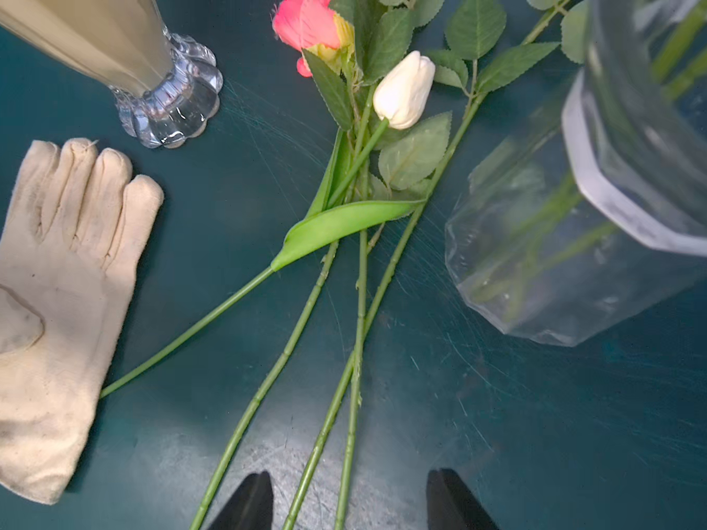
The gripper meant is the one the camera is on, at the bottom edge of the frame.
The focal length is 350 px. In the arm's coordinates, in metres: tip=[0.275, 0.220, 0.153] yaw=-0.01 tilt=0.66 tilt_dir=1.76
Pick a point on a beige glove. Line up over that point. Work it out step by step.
Beige glove: at (46, 326)
Spot straight below the gripper: (376, 421)
Offset right in the picture ≈ -0.260 m
Offset up in the picture ≈ 0.060 m
Picture right, in the arm's axes = (cos(yaw), sin(yaw)) = (cos(-0.01), sin(-0.01)) = (1.000, -0.010)
Picture up, in the arm's axes = (-sin(yaw), cos(yaw)) = (0.010, 1.000)
Move = offset right × picture right + offset up × picture up = -0.260 × (1.000, -0.010) + 0.060 × (0.010, 1.000) = (-0.259, 0.063) m
New position = tip + move = (0.275, 0.220) + (-0.259, 0.063) = (0.016, 0.283) m
Length of the move = √((-0.259)² + 0.063²) = 0.267 m
Lined up to begin with (within 0.02 m)? 0.267 ≥ 0.02, so no
